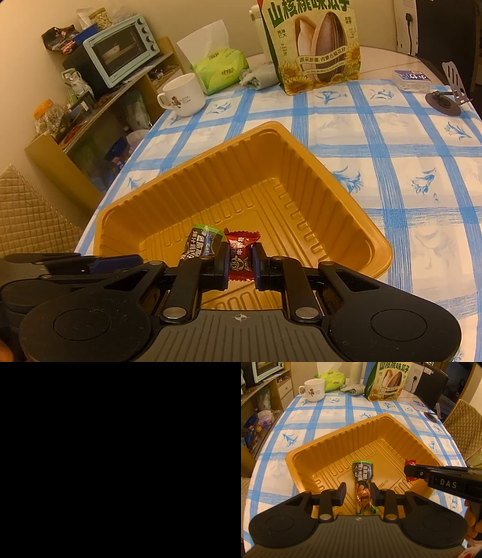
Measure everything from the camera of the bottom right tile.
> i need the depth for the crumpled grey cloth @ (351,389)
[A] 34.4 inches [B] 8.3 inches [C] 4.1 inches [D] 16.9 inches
D
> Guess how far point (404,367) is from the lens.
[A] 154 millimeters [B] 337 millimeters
B
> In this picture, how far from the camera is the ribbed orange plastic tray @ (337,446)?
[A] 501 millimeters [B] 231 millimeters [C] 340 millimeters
B
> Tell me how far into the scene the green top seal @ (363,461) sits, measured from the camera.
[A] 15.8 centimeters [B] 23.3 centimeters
B
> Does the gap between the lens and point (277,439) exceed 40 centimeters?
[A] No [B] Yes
A
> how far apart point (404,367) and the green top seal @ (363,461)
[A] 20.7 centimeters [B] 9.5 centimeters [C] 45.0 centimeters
C
